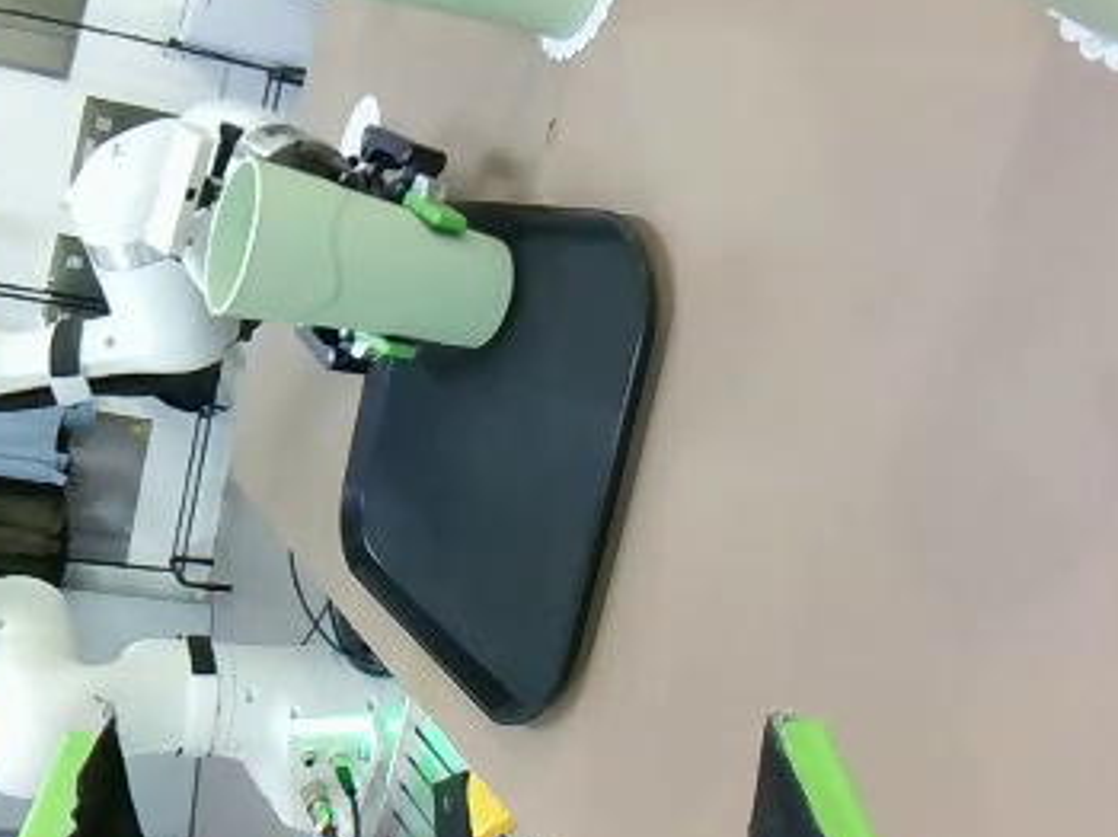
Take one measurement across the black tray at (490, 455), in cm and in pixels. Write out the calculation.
Real size ≈ 26.3 cm
Edge pixels: (443, 667), (545, 208)
Size in the image = √((545 − 443)² + (667 − 208)²) = 470 px
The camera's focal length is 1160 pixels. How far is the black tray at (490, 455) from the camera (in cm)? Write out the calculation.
Depth = focal length × real size ÷ size in the image = 1160 × 26.3 ÷ 470 = 64.9 cm
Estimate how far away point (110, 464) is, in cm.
440.4
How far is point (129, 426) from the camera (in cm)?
440.5
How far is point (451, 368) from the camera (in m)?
0.72
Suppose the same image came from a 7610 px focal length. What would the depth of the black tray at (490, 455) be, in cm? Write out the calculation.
Depth = focal length × real size ÷ size in the image = 7610 × 26.3 ÷ 470 = 425.8 cm
